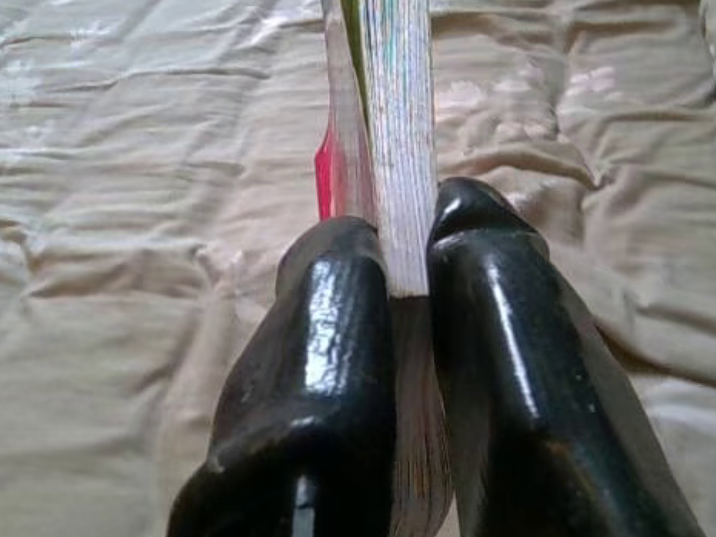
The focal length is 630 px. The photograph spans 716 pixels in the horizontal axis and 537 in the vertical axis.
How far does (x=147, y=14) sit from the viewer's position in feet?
2.295

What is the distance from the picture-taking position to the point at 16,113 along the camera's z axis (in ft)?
1.971

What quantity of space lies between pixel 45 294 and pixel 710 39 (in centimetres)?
58.5

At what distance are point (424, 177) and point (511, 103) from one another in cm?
49.9

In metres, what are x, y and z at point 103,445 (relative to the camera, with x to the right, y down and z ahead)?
(-0.152, 0.106, 0.371)

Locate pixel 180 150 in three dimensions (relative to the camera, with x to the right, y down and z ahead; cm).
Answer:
(-15.5, -10.3, 54.6)

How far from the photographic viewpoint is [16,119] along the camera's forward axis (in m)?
0.595

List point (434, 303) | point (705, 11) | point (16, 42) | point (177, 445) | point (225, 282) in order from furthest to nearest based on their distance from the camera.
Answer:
point (16, 42), point (705, 11), point (225, 282), point (177, 445), point (434, 303)

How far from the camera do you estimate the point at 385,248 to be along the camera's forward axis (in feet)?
0.257

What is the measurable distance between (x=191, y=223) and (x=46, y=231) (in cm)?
11.6

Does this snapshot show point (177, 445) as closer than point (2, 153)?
Yes

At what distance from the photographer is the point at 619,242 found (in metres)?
0.432

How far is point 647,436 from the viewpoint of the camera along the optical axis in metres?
0.076

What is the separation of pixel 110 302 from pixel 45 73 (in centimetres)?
33.1

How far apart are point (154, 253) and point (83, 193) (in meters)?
0.105

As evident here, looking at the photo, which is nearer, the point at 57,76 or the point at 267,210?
the point at 267,210

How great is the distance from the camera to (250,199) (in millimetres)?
497

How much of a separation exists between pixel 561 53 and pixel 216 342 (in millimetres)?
425

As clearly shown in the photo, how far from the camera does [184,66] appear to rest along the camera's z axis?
62.8 cm

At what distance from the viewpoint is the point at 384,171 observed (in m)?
0.082

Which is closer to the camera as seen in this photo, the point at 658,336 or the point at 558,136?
the point at 658,336

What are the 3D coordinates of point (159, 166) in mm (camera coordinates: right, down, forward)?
(-169, -86, 534)

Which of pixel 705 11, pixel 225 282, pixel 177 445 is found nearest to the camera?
pixel 177 445
